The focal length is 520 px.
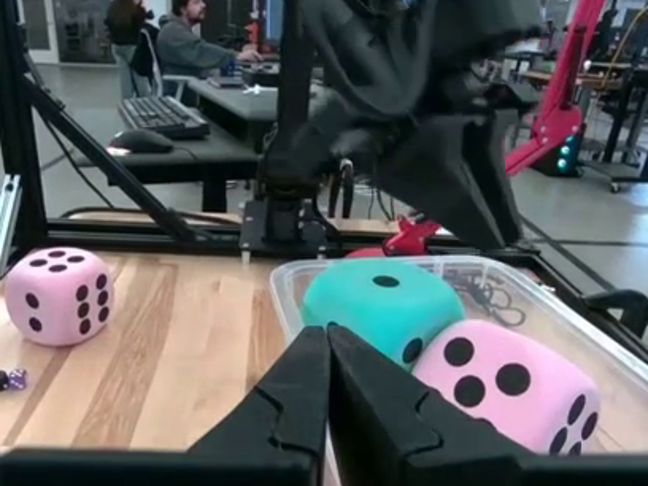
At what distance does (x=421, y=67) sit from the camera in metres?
0.288

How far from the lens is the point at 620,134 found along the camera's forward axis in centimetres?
460.3

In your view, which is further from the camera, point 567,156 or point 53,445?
point 567,156

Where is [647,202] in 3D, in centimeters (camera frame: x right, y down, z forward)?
(245.6, -30.6, 418.3)

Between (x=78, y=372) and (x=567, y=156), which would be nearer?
(x=78, y=372)

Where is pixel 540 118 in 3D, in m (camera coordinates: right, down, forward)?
(0.247, -0.143, 0.621)

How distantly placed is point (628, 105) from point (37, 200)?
15.571 ft

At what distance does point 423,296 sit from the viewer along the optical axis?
317mm

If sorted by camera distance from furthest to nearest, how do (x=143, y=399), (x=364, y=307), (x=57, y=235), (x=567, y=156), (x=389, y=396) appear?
(x=567, y=156)
(x=57, y=235)
(x=143, y=399)
(x=364, y=307)
(x=389, y=396)

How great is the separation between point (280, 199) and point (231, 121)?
0.500m

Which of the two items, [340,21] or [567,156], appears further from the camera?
[567,156]

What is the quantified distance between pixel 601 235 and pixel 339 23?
11.784 ft

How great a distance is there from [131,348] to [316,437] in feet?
1.628

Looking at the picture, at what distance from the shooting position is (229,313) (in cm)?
59.3

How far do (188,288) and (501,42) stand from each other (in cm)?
47.7

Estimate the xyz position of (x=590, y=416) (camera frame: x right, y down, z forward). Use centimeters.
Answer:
(13.9, 9.2, 28.2)

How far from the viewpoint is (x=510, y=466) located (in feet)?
0.125

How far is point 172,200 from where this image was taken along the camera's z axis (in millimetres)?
980

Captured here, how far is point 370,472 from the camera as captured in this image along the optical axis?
0.236 ft

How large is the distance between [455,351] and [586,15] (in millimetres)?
453

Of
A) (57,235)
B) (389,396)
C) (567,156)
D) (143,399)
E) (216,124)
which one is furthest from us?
(567,156)

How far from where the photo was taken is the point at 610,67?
387.0 centimetres

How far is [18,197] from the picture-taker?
660 mm
